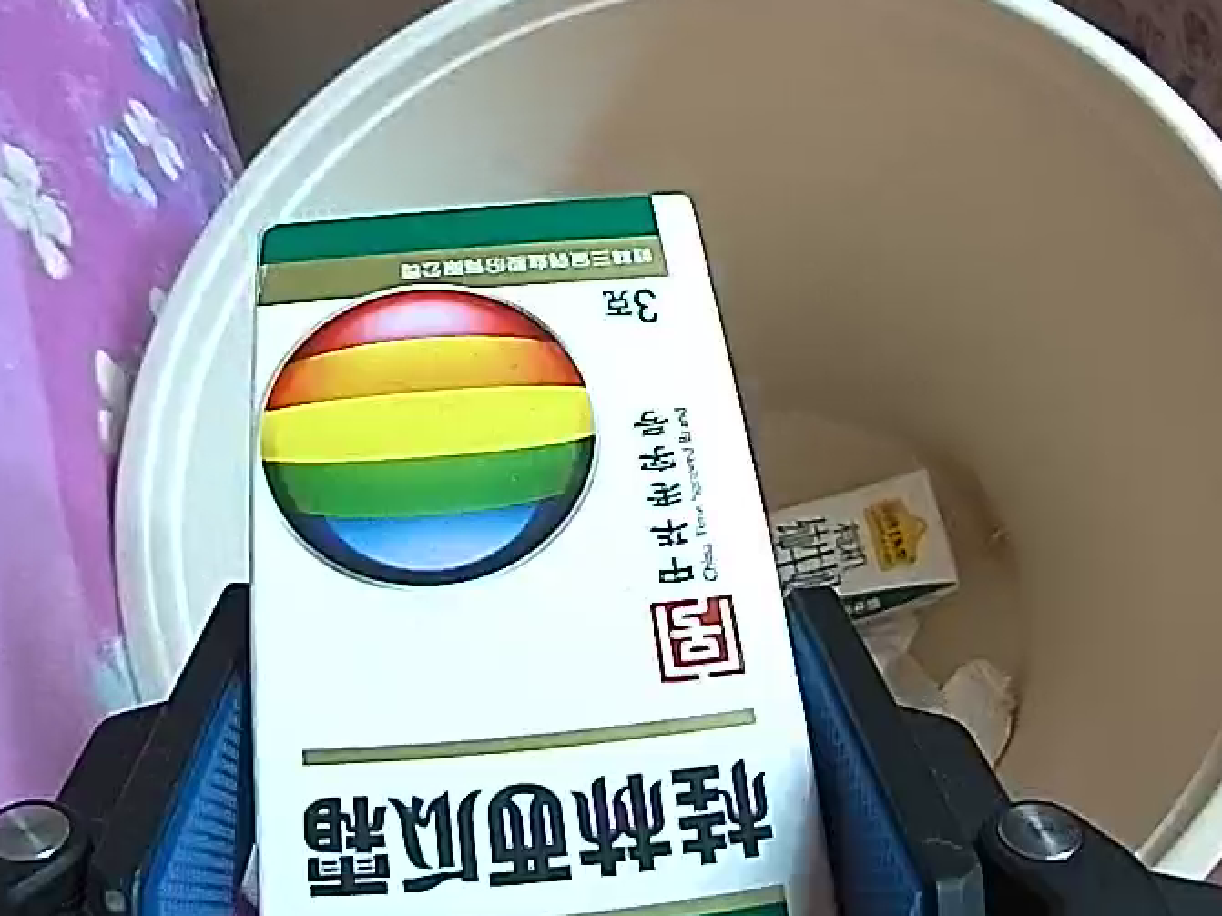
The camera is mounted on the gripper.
Does the rainbow ball located at (423, 439) measure less than 17 mm from side to side?
Answer: no
Which is closer to where the photo was taken from, the cream plastic bin or the rainbow ball located at (423, 439)?
Answer: the rainbow ball
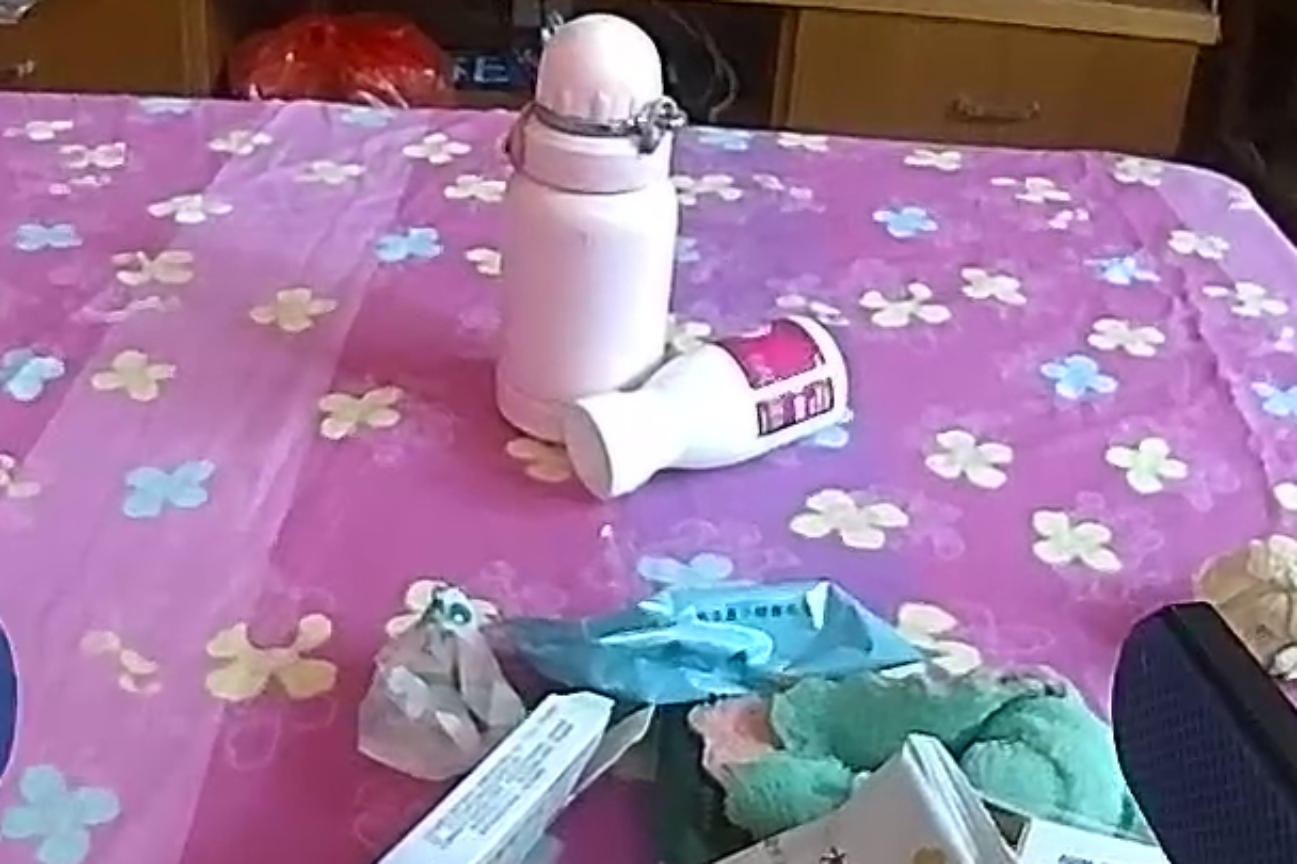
Does the pink flask measure less than 30 mm from side to side?
Answer: no
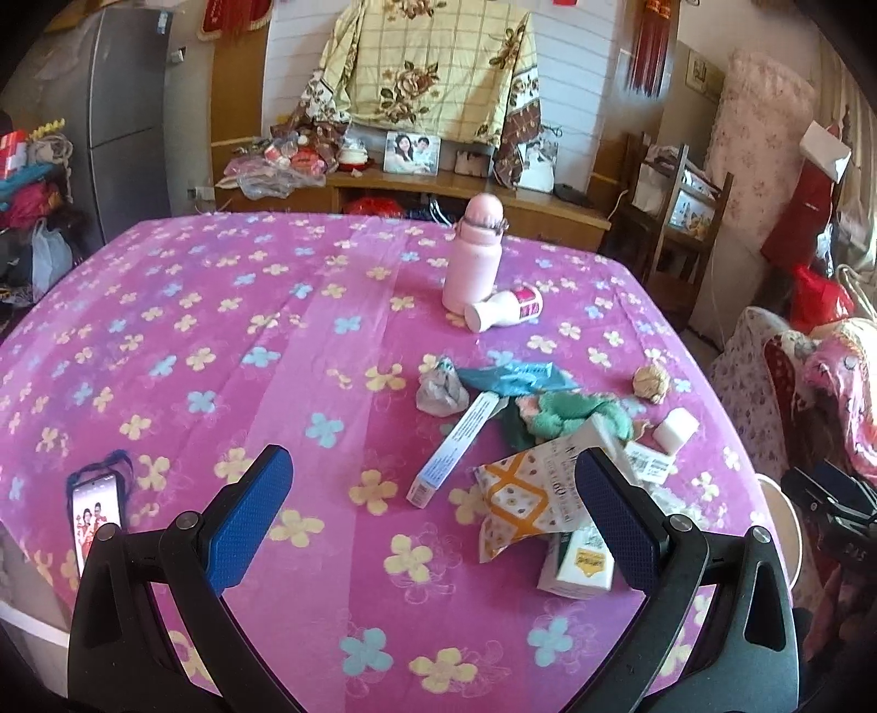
Does the small white bottle located at (510, 307) measure less than 60 mm from side to side?
Answer: yes
